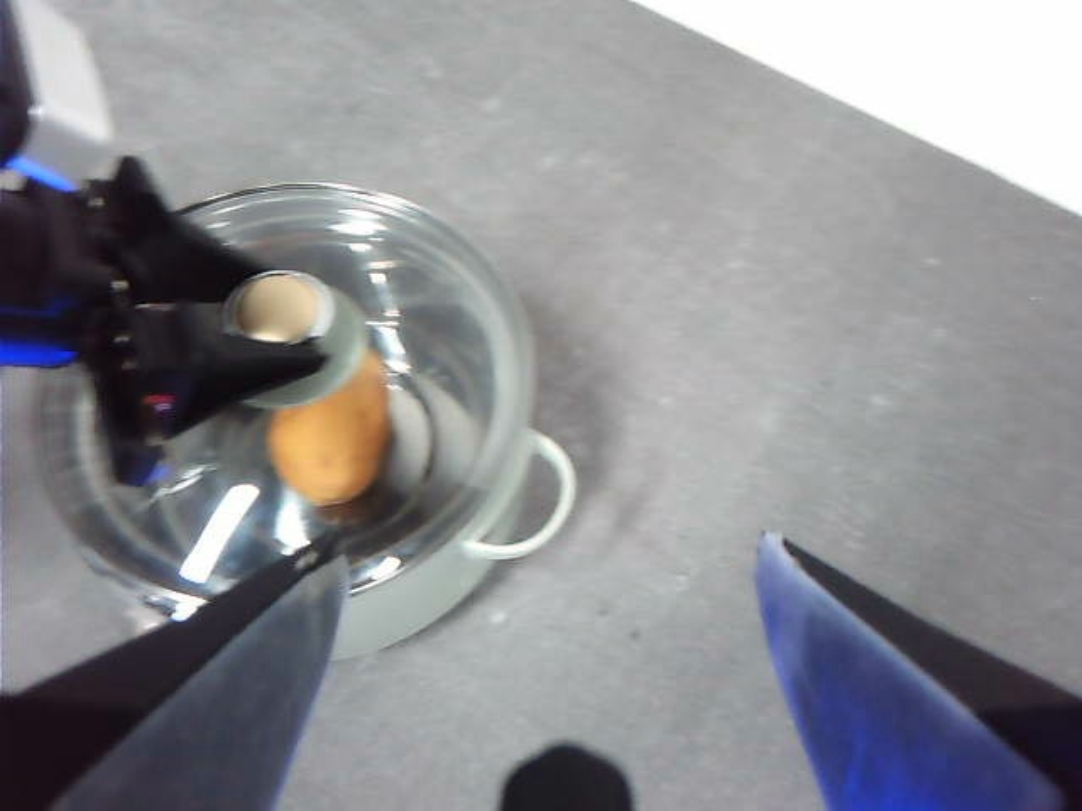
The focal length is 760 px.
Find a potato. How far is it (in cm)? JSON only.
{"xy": [325, 443], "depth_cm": 41.1}
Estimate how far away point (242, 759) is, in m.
0.093
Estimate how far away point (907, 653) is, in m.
0.089
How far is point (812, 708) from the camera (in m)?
0.110
